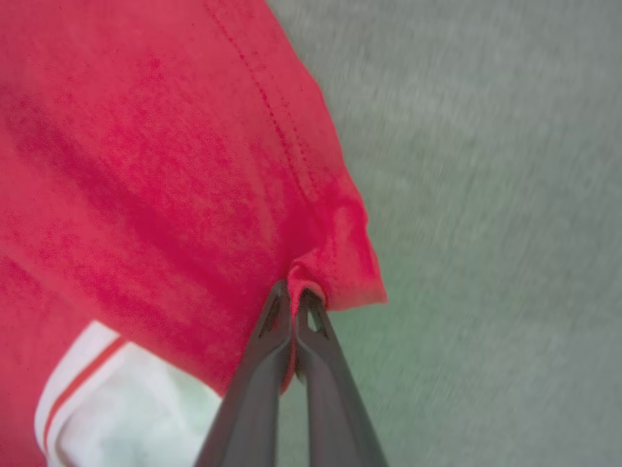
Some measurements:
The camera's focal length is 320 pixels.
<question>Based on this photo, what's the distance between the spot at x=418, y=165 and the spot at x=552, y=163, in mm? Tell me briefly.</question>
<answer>51 millimetres</answer>
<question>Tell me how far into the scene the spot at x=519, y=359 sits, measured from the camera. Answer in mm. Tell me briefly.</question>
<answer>It's roughly 135 millimetres from the lens.</answer>
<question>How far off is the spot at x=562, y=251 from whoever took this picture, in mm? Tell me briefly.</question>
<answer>Its depth is about 130 millimetres.</answer>
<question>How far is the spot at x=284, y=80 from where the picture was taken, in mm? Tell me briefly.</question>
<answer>113 millimetres from the camera.</answer>
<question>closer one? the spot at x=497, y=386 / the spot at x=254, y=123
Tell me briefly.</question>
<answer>The spot at x=254, y=123 is nearer.</answer>
